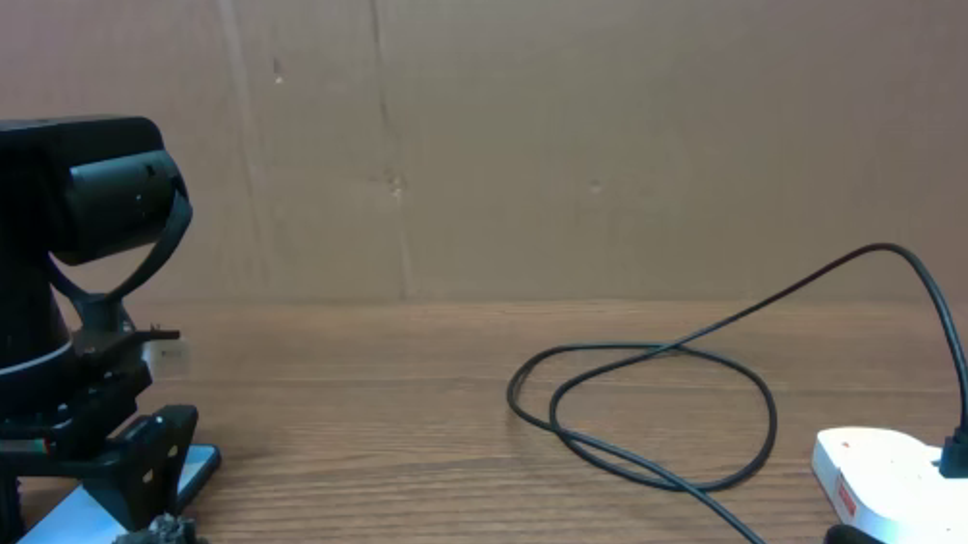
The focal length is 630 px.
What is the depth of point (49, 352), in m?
0.295
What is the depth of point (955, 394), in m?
0.437
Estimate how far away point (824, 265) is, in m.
0.583
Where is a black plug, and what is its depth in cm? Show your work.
Position in the image: (959, 454)
Edge pixels: (953, 477), (967, 431)
Apparent size = sqrt((967 - 953)^2 + (477 - 431)^2) = 48 px
Physical size ≈ 2.3 cm
Depth = focal length * physical size / apparent size = 630 * 2.3 / 48 = 30.2 cm
